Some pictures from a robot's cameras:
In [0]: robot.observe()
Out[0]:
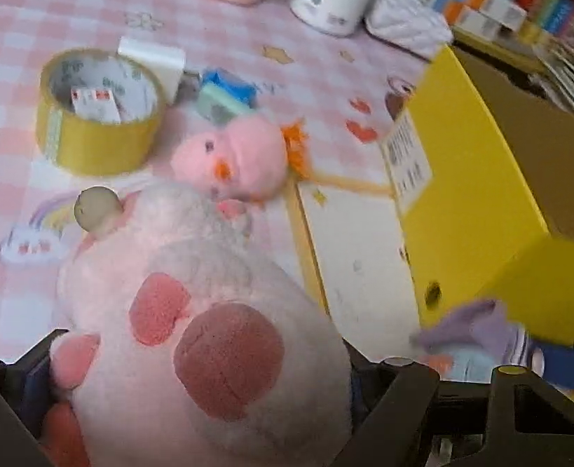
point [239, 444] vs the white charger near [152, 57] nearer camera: Point [239, 444].
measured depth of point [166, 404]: 10 cm.
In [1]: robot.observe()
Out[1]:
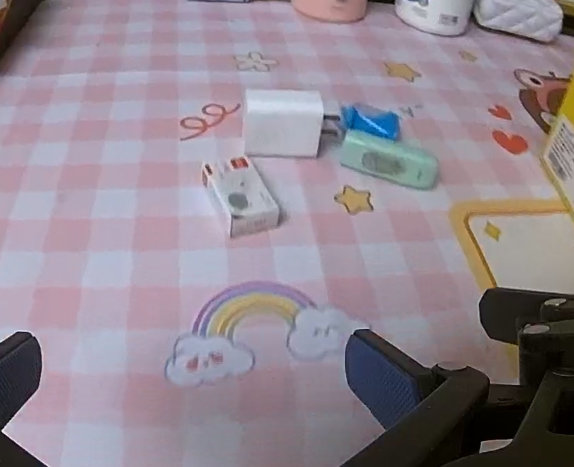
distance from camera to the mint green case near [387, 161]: 35 cm.
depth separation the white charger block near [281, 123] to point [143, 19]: 17 cm.
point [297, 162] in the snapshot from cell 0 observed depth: 36 cm.
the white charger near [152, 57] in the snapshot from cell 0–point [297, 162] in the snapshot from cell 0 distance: 13 cm.
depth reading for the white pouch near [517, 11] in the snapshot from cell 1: 56 cm.
